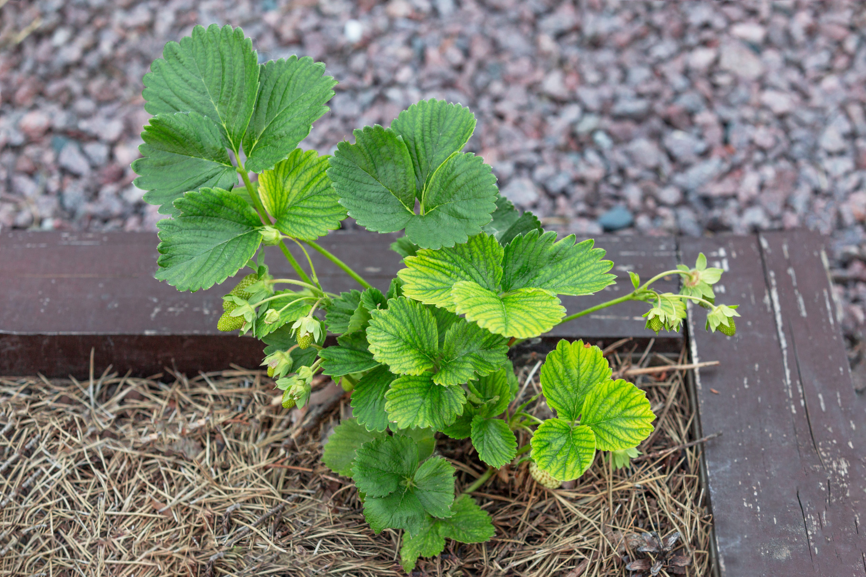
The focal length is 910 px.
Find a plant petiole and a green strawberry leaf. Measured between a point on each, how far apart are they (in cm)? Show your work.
Plant petiole: at (339, 264), depth ~ 58.2 cm
Green strawberry leaf: at (208, 79), depth ~ 56.4 cm
Gap in the image plane ~ 14.0 cm
Depth gap = 58.2 - 56.4 = 1.8 cm
Total distance = sqrt(gap in the image plane**2 + depth gap**2) = sqrt(14.0**2 + 1.8**2) = 14.1 cm
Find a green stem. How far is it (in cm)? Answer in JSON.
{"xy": [599, 307], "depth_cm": 55.7}
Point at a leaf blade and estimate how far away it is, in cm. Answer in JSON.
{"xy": [207, 240], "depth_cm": 53.1}
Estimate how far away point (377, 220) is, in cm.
54.0
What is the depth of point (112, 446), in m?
0.664
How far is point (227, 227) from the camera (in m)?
0.536
